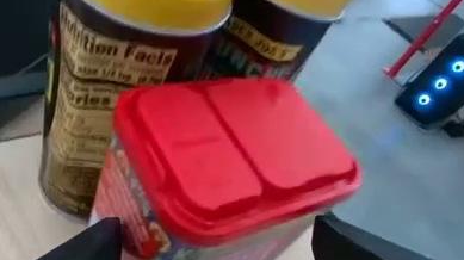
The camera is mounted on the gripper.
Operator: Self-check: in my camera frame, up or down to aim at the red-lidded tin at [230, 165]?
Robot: Direction: up.
